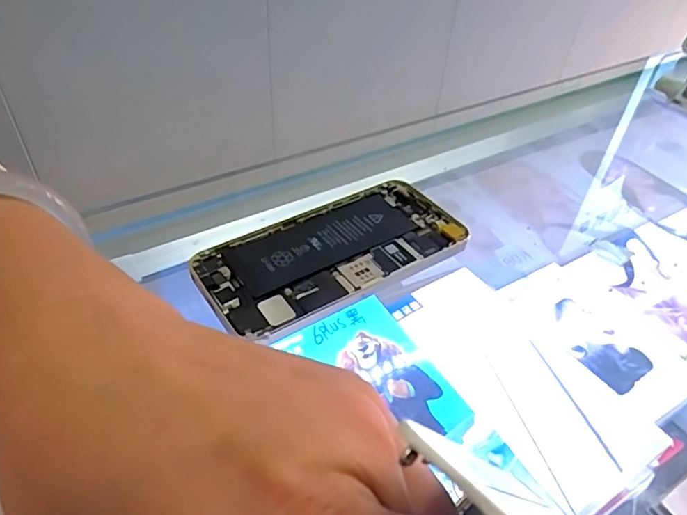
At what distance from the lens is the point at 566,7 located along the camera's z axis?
1.734 metres

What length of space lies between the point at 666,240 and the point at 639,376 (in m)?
0.240

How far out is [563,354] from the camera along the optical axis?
1.523 ft

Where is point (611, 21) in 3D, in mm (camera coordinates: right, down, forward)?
(909, -803, 1782)

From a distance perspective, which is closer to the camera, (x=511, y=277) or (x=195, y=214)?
(x=195, y=214)

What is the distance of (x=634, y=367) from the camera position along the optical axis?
1.504 ft

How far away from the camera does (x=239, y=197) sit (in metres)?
0.274

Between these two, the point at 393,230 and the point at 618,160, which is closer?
the point at 393,230

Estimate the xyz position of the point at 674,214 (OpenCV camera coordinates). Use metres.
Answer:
(0.410, -0.053, 0.653)

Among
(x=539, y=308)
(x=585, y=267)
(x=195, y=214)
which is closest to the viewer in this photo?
(x=195, y=214)

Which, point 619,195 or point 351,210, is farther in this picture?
point 619,195

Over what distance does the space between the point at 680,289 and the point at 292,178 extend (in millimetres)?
471

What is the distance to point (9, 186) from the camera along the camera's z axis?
170 millimetres

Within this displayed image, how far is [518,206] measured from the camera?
64.3cm

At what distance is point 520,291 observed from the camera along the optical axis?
0.518 m

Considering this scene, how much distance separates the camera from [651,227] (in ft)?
2.076

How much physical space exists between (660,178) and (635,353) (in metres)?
0.343

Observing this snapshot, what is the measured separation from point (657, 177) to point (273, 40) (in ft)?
3.558

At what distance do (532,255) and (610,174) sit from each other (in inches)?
8.88

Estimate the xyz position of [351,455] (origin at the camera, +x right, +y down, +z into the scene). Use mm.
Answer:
(1, 33, 87)

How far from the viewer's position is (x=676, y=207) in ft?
2.181

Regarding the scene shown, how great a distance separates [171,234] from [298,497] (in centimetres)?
19.8

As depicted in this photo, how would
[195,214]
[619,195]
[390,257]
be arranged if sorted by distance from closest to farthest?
1. [390,257]
2. [195,214]
3. [619,195]
